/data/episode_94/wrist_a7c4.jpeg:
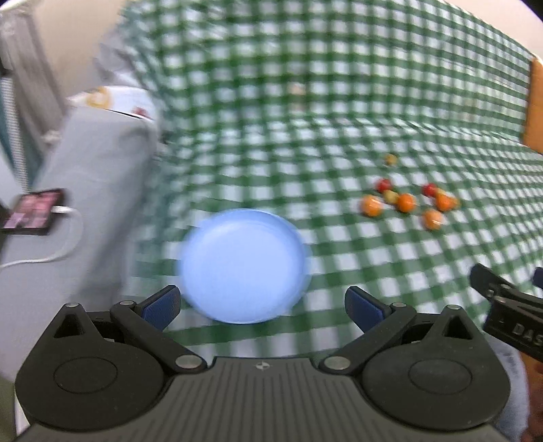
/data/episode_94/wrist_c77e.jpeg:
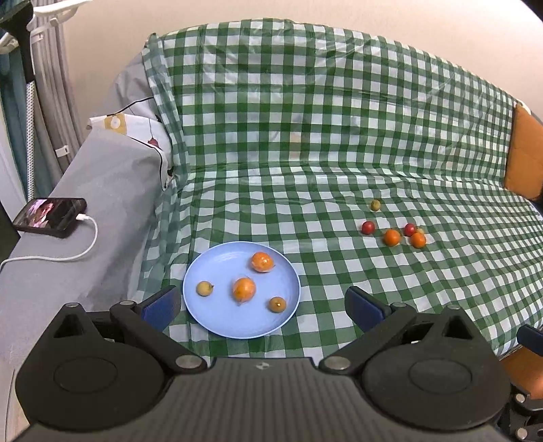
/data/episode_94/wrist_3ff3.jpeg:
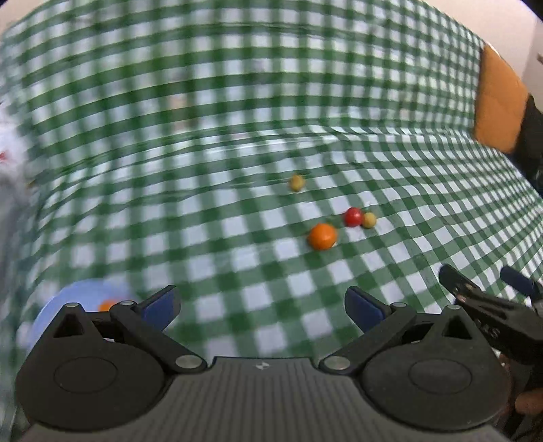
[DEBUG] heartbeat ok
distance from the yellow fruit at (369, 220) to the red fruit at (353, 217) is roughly thirty millimetres
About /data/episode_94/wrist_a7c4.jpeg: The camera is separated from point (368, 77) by five hundred fifty-eight millimetres.
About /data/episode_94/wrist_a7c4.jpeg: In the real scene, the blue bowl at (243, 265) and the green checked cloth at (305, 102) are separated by four hundred seventy-two millimetres, point to point.
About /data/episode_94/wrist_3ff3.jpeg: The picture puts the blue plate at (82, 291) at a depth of two hundred sixty-five millimetres.
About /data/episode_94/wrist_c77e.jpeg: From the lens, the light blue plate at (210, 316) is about three hundred eighty-eight millimetres away.
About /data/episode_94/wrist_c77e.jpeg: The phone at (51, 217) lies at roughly two hundred ninety-two millimetres from the camera.
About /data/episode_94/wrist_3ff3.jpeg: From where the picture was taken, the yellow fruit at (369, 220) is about three hundred eighty-nine millimetres away.
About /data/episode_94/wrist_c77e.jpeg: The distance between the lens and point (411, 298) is four hundred twenty-six millimetres.
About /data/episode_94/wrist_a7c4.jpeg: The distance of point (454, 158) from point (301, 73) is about four hundred seventy-nine millimetres.
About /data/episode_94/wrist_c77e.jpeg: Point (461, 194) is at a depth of seven hundred one millimetres.
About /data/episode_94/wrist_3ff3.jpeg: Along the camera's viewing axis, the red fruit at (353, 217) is three hundred eighty-seven millimetres out.
